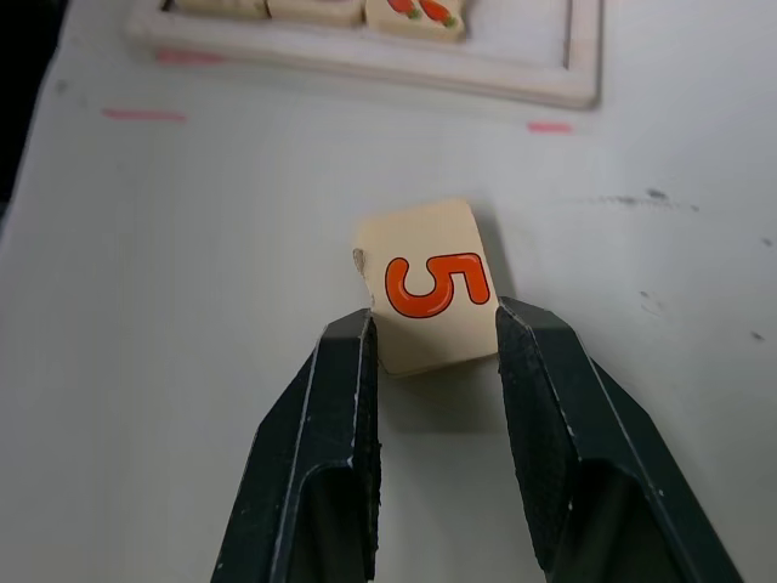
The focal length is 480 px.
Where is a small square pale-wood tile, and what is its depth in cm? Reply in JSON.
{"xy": [425, 287], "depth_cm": 10.1}
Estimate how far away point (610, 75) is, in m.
0.126
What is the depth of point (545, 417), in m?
0.068
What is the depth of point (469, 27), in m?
0.129
